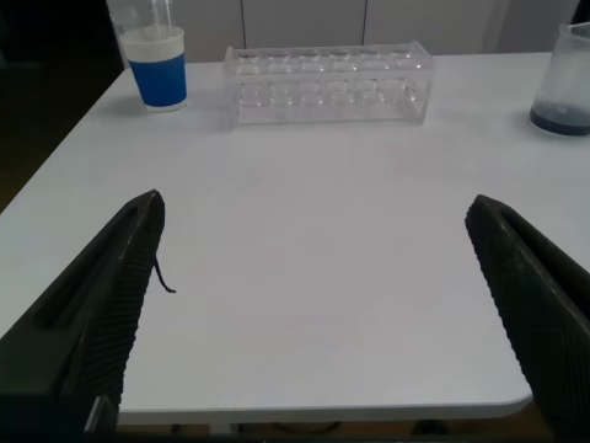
Prompt: Not the pixel distance, the real one: how far is the surface at <42, 377> from the surface at <589, 332>? [cm] Digits only.
Response: 9.0

Prompt: How far off is the surface at <589, 332> from whoever took this picture? [cm] Digits only.
Response: 7.0

Prompt: What's the depth of the surface at <226, 351> in this frame? [cm] Digits only.
Response: 25.3

Prompt: ok so the surface at <207, 366> and the surface at <277, 143>, which one is further away from the camera in this shot
Response: surface at <277, 143>

Prompt: What is the depth separation between the surface at <42, 377> and the surface at <346, 380>, the farther of the two? [cm] Digits only.
Response: 17.9

Prompt: What's the camera depth reading for the surface at <482, 422>? [cm] Digits only.
Response: 24.0

